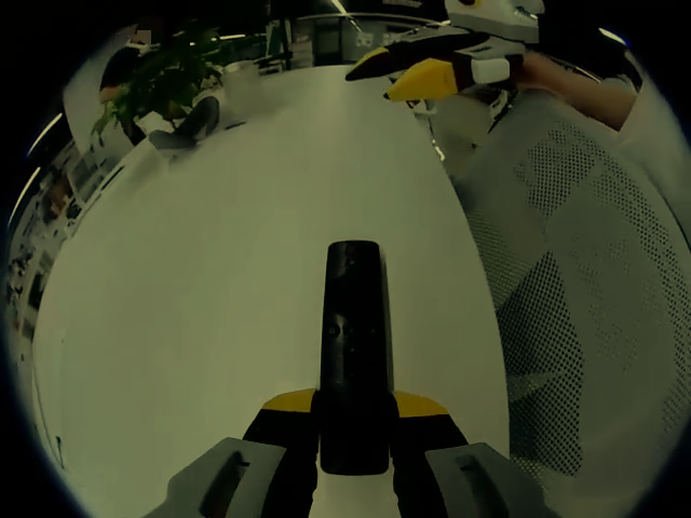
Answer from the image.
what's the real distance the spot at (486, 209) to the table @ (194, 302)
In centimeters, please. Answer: 28.2
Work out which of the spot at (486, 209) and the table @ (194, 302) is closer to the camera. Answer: table @ (194, 302)
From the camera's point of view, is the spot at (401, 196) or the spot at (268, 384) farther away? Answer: spot at (401, 196)
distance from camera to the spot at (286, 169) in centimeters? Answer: 24.0
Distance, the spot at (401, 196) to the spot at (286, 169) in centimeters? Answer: 13.9
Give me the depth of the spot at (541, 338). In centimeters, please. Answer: 13.7
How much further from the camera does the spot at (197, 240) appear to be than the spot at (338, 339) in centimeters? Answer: 7.3
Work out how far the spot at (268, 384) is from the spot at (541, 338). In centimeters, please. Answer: 20.8
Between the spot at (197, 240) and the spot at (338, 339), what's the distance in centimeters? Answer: 18.5
